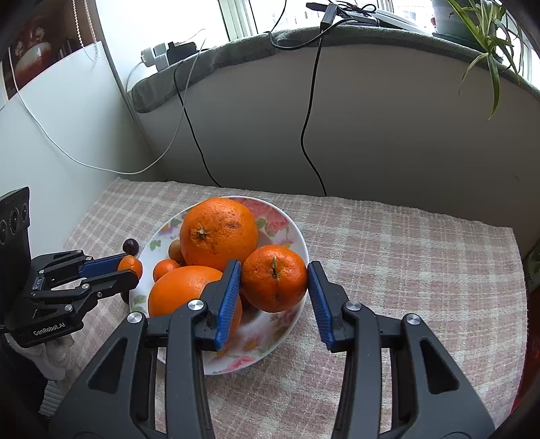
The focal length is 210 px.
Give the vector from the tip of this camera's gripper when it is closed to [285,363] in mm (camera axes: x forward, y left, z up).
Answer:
(3, -10, -82)

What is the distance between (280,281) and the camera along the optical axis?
4.20 inches

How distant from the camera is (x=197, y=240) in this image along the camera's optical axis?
0.16 metres

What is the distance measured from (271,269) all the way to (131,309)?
15.4cm

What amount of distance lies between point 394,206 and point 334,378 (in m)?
0.19

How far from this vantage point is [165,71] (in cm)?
31.4

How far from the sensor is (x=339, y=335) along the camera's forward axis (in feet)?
0.21

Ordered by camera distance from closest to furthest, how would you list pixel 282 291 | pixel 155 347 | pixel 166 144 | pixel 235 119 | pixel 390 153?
1. pixel 155 347
2. pixel 282 291
3. pixel 390 153
4. pixel 235 119
5. pixel 166 144

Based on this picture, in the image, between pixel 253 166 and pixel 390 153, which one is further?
pixel 253 166

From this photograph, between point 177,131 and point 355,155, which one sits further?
point 177,131

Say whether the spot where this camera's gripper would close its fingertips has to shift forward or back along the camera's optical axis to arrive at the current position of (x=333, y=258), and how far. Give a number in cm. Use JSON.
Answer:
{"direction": "forward", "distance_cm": 5.9}

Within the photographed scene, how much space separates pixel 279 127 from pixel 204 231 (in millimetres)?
241

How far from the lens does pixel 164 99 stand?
365 mm

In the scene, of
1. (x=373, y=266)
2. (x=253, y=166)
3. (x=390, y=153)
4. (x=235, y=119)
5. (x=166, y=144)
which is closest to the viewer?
(x=373, y=266)

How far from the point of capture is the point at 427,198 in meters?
0.30

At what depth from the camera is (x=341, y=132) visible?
29.5 cm

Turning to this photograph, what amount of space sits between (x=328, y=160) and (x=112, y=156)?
53.9 cm

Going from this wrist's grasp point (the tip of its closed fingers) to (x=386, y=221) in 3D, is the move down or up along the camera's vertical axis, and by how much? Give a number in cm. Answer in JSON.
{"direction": "up", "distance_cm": 2.8}

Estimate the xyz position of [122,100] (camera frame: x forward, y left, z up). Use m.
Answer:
(0.405, 0.416, 0.315)

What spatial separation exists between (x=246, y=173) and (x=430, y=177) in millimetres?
362

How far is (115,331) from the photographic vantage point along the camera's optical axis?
0.171 ft

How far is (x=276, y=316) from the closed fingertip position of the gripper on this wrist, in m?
0.04

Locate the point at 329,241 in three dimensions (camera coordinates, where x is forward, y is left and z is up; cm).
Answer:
(20.2, -5.8, -2.8)

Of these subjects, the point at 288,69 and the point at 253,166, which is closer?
the point at 288,69

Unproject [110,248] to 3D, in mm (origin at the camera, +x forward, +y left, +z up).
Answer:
(266, 269, -58)

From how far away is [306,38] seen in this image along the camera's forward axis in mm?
203

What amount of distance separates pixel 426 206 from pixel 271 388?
15.26 inches
